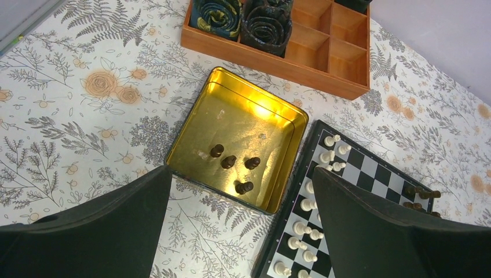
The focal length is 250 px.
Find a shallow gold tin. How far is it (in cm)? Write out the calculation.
Pixel: (241, 118)
Edge pixels: (189, 115), (292, 167)
Size in the image = sqrt((292 - 189)^2 + (167 - 115)^2) = 115 px
True size: about 17.8 cm
Distance = focal length * true size / size in the image = 250 * 17.8 / 115 = 38.7 cm
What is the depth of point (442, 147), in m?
0.544
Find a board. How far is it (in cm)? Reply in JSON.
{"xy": [369, 172], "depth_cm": 44.9}
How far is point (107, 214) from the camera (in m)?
0.080
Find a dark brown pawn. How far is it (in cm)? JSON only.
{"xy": [253, 162], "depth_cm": 36.9}
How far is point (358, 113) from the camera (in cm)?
49.7
